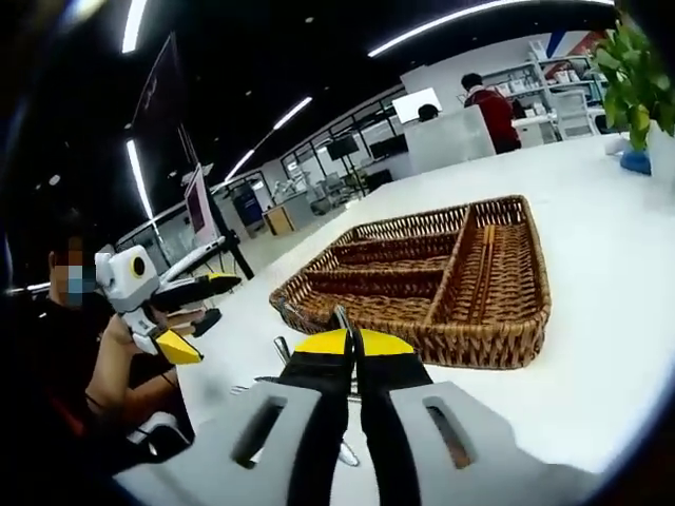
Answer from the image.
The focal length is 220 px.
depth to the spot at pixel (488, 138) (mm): 815
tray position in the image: (477, 344)
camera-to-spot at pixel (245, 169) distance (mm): 5210
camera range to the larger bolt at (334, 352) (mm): No larger bolt visible
